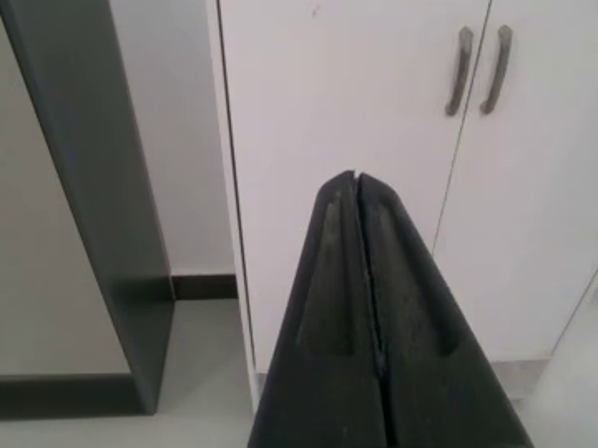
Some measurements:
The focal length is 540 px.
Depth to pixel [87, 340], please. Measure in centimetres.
75.8
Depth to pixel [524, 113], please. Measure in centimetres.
53.8
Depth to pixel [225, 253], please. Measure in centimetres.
101.8
